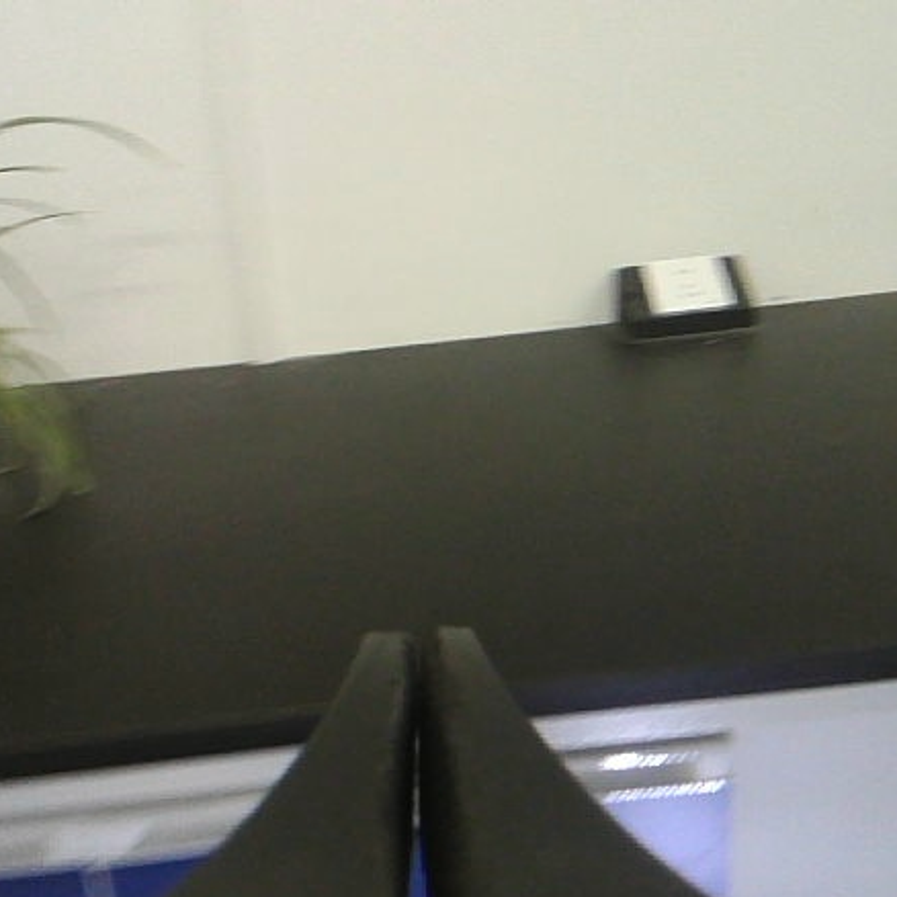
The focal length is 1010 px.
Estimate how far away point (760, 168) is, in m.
1.162
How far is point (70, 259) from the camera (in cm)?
117.5
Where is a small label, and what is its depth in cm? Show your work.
Location: (687, 285)
Opposite edges: (645, 290), (730, 280)
Apparent span = √((730 - 645)² + (290 - 280)²) = 86 px
Physical span ≈ 9.6 cm
Depth = focal length × physical span / apparent span = 1010 × 9.6 / 86 = 112.7 cm
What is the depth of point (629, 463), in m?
0.817
